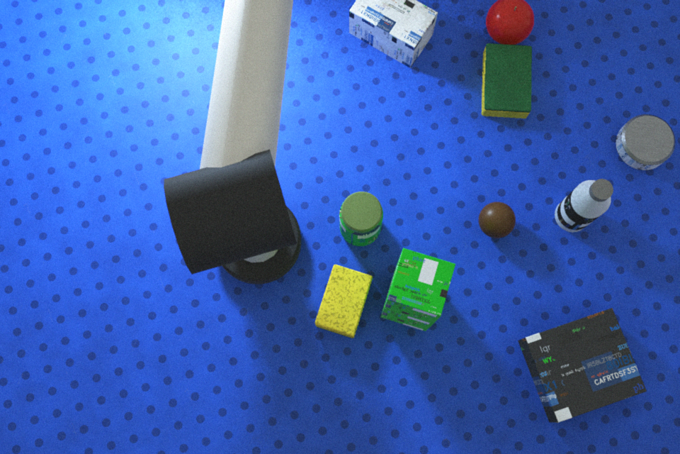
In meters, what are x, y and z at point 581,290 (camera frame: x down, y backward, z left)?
(0.098, -1.225, -0.376)

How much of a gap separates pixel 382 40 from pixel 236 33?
0.458 meters

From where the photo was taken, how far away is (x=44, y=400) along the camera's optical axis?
1.190m

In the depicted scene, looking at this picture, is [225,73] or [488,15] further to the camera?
[488,15]

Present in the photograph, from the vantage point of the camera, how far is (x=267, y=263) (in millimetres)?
1201

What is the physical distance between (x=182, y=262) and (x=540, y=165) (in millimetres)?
593

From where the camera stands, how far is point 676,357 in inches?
47.28

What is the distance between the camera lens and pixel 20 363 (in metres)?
1.202

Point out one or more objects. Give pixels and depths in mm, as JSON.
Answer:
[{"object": "ball", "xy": [496, 220], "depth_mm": 1194}, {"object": "box", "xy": [393, 27], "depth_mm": 1244}]

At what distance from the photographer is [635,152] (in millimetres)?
1239

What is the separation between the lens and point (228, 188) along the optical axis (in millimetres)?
776

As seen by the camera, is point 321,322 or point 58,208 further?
point 58,208

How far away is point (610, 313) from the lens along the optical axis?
3.823ft

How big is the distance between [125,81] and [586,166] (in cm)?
76.8

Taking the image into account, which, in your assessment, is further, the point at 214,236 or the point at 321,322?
the point at 321,322

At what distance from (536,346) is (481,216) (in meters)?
0.211

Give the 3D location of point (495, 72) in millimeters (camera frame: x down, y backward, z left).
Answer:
(-249, -1273, -251)

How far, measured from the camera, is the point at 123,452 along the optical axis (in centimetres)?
117.2
